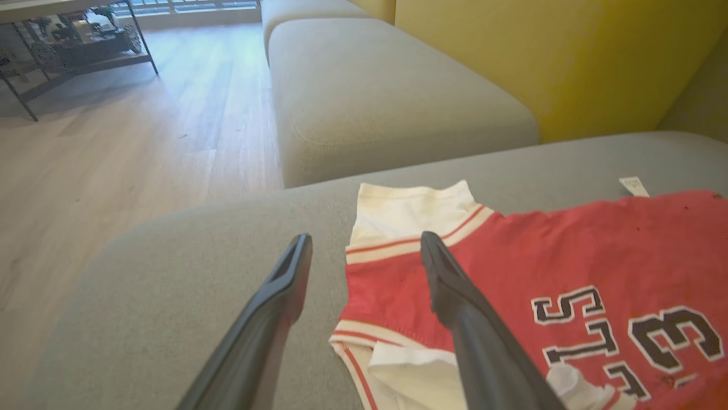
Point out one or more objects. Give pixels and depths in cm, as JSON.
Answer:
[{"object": "garment", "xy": [596, 244], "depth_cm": 26.2}, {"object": "metal shelf", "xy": [91, 67], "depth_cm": 164.3}, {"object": "yellow backrest", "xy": [558, 52], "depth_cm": 58.7}]

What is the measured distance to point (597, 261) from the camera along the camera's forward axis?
250 millimetres

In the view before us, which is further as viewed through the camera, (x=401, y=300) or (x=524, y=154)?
(x=524, y=154)

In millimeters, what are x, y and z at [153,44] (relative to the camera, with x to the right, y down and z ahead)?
(-1746, -1267, 2232)

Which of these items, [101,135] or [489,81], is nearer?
[489,81]

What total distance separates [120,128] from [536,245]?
1.616 metres

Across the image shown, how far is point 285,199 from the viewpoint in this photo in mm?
348

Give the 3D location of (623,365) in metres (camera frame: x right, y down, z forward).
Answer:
(0.191, 0.125, 0.191)

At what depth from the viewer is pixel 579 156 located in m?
0.423

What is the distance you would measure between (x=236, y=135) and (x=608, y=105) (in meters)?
1.234

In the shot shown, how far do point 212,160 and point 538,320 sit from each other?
3.675 ft

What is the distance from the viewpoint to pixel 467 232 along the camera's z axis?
27.8 centimetres

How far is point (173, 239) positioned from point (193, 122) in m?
1.178

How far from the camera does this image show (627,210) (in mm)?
300

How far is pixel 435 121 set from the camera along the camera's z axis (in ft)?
1.919

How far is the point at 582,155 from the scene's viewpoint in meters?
0.427

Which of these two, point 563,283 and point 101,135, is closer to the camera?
point 563,283

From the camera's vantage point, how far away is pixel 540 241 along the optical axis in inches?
10.50
